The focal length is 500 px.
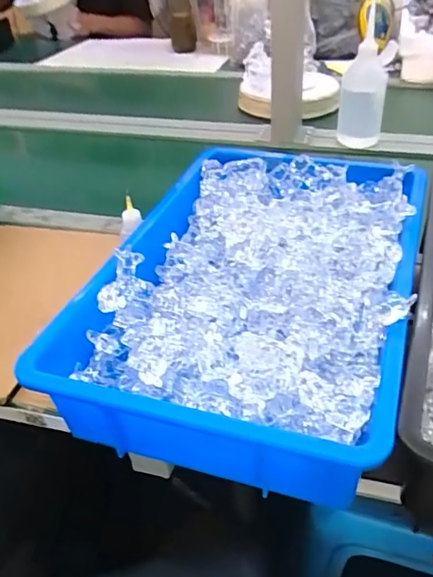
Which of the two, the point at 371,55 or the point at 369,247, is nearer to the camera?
the point at 369,247

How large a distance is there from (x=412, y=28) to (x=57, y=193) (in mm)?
885

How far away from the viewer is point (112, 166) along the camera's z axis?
109.1 centimetres

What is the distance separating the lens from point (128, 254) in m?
0.47

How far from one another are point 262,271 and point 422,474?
24.9 cm

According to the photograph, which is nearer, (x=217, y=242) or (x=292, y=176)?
(x=217, y=242)

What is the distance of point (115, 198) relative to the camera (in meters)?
1.12

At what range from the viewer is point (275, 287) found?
1.548 ft

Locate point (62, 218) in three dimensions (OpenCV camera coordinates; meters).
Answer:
(-0.225, -0.101, 0.757)

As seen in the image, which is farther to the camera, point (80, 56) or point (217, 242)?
point (80, 56)

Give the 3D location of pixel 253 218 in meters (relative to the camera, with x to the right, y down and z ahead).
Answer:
(0.039, -0.073, 0.529)

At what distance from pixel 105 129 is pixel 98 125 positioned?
1.07 inches

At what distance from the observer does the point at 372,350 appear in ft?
1.23

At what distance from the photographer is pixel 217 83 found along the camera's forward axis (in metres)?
1.26

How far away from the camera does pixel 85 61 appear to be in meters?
1.45

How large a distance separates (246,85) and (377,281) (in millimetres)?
851

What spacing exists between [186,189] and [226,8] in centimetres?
121.2

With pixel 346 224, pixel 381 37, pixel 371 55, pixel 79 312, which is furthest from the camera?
pixel 381 37

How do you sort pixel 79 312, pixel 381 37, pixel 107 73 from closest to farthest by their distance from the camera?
1. pixel 79 312
2. pixel 381 37
3. pixel 107 73

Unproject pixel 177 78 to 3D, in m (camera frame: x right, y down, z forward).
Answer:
(-0.094, -0.515, 1.272)

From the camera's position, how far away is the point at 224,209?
558 millimetres

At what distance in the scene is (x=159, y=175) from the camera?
3.460 ft

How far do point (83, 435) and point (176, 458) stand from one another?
0.289 feet
